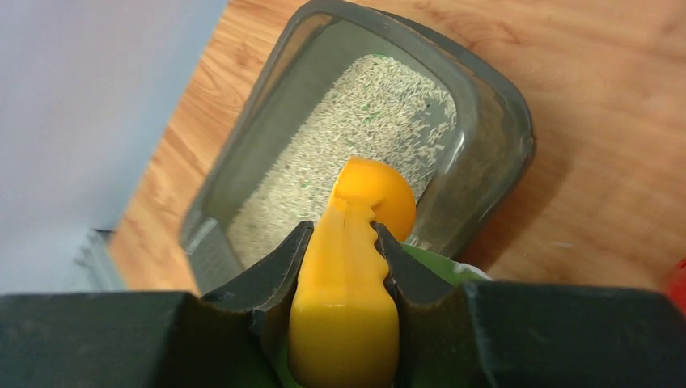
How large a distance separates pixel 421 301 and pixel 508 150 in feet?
0.649

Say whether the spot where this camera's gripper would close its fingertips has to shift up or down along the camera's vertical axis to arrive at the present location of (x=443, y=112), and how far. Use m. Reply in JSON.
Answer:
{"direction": "up", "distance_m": 0.096}

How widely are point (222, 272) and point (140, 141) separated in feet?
1.350

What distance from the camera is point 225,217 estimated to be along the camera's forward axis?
43.7 centimetres

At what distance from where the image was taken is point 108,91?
0.565 m

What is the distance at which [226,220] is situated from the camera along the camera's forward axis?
442 mm

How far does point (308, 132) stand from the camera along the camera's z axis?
418 mm

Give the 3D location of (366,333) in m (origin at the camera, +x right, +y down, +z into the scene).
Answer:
(0.006, 0.029, 0.072)

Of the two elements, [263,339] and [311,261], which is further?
[311,261]

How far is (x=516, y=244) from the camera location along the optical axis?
0.953ft

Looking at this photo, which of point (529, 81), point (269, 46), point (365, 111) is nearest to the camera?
point (529, 81)

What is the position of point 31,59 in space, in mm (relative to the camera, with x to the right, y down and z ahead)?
(-431, -186, 481)

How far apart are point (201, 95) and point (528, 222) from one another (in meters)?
0.506

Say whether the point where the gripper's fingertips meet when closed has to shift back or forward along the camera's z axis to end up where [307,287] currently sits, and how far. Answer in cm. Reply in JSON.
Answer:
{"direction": "back", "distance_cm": 6.9}

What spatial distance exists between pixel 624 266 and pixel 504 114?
14.7 cm

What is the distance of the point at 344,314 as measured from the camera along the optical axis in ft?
0.239

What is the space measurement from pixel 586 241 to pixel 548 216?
1.22 inches

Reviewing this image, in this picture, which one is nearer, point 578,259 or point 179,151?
point 578,259

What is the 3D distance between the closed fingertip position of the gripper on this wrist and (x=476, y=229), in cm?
14.4

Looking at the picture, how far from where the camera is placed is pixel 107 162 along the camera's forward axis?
0.625 m

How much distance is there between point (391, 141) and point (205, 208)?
22.2 cm

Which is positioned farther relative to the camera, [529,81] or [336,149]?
[336,149]

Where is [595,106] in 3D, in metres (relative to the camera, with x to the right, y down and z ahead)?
(0.207, -0.069, 0.277)

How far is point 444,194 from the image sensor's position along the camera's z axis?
0.222 meters

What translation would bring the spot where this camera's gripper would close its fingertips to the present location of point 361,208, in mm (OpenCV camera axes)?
(16, -11, 7)

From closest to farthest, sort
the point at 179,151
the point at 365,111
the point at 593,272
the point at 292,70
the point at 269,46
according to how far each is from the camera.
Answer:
the point at 593,272
the point at 292,70
the point at 365,111
the point at 269,46
the point at 179,151

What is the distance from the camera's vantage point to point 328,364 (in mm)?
71
